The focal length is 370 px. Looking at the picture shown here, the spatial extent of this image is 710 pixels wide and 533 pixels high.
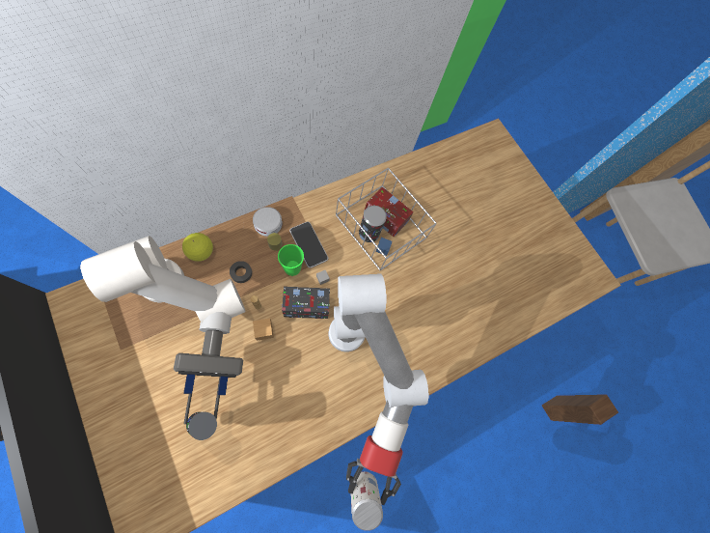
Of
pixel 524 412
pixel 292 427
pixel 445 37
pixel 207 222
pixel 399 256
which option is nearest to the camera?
pixel 292 427

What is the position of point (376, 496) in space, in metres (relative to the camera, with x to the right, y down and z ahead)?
(0.047, 0.503, 0.793)

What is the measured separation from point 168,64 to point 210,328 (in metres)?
0.70

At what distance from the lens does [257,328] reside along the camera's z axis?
38.43 inches

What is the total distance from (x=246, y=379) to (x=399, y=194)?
0.74m

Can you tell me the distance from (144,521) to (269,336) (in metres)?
0.51

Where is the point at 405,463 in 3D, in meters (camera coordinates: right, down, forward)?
(0.231, 0.905, 1.669)

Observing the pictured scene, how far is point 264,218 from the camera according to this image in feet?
3.61

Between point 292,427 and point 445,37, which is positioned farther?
point 445,37

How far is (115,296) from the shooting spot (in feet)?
2.40

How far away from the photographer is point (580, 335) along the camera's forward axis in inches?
78.14

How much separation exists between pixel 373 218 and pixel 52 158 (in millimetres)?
927

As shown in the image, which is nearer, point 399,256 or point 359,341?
point 359,341

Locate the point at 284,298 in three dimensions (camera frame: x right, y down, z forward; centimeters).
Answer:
(-18.9, 8.7, 97.5)

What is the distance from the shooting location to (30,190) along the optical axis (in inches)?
43.11

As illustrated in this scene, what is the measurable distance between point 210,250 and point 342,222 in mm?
400

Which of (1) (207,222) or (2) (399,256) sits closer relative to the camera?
(2) (399,256)

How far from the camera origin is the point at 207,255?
1036 millimetres

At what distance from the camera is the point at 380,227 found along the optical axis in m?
1.06

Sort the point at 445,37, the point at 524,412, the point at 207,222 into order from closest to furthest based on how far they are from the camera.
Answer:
the point at 445,37 < the point at 207,222 < the point at 524,412

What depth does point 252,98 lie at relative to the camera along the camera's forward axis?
119.6 cm

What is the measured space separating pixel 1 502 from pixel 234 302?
5.068ft

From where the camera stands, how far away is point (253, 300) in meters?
0.97
